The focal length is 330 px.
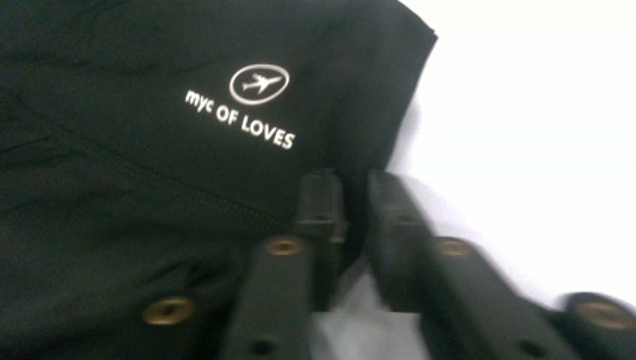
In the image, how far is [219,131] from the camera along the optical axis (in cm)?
10.8

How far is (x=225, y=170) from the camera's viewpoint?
0.335 ft

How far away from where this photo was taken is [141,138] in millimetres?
112

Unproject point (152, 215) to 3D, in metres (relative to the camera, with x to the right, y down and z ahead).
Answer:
(-0.052, 0.011, 0.102)

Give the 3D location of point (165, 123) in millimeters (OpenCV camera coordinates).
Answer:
(-53, -19, 114)

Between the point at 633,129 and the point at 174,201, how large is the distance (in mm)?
159

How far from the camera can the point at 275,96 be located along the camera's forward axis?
111 mm

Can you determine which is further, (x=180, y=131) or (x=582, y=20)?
(x=582, y=20)

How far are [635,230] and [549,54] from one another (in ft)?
0.235

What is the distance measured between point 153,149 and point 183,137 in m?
0.011

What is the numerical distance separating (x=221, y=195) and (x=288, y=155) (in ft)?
0.079

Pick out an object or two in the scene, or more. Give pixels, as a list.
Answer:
- small white logo [243,113]

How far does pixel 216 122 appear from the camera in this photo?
11.0 centimetres

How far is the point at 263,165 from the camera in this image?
0.101m

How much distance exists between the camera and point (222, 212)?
99 mm

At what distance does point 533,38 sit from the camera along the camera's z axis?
133 millimetres

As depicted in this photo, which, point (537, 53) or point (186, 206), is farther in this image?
point (537, 53)

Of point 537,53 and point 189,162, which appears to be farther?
point 537,53
